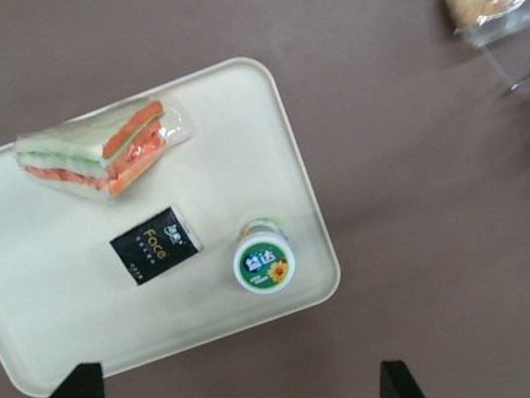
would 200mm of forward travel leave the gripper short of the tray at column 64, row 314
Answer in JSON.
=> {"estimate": true}
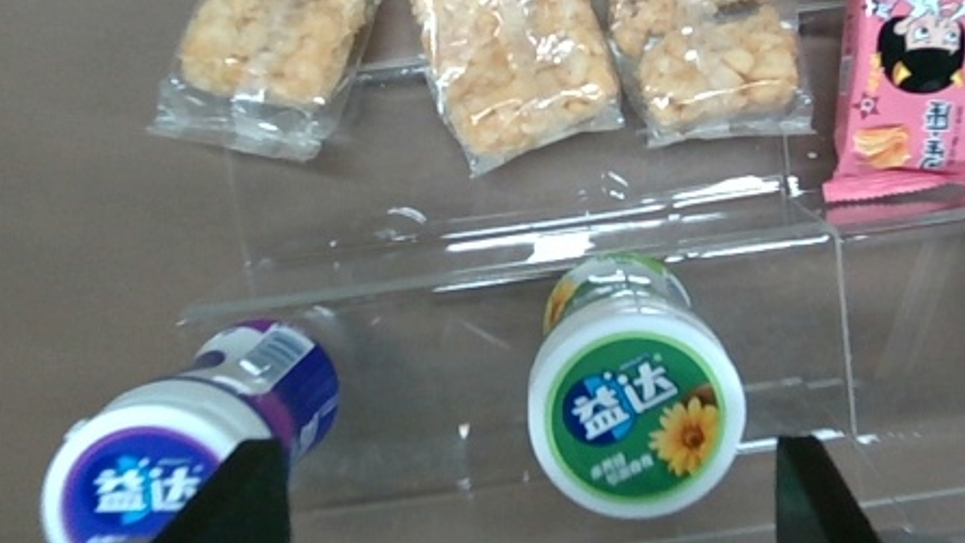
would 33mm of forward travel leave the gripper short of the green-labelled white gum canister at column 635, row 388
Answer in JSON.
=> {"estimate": true}
